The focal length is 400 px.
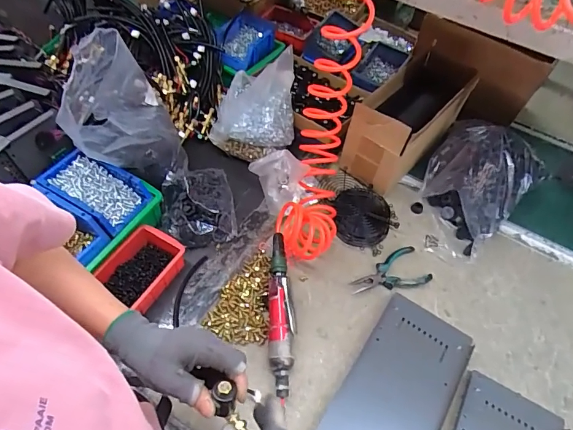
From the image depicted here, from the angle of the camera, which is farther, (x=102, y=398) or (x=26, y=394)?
(x=102, y=398)

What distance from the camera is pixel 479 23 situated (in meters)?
0.615

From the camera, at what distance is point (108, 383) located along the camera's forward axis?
34.5 centimetres

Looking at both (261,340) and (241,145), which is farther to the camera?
(241,145)

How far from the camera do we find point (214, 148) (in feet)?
3.063

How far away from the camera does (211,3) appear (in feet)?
3.967

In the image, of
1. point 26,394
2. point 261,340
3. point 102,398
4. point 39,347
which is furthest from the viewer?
point 261,340

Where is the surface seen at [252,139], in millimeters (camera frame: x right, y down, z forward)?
(-73, -162, 861)

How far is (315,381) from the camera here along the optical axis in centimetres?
64.8

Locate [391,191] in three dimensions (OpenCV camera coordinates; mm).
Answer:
(229, -50, 880)

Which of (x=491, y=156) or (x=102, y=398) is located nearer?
(x=102, y=398)

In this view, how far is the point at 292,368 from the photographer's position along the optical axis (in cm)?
64.8

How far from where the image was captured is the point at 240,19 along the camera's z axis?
109.8 cm

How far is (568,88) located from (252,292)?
3.374 ft

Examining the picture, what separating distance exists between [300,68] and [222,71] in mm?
201

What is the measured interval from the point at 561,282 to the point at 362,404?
1.544ft

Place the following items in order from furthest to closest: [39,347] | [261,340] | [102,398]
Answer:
[261,340], [102,398], [39,347]

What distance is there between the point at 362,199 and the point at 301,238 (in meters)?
0.157

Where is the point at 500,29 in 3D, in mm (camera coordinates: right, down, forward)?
(314, -272, 594)

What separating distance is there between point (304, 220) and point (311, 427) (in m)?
0.336

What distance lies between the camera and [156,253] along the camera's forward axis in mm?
744

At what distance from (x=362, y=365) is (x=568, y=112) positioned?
97.7 centimetres

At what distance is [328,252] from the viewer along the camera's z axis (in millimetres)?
779
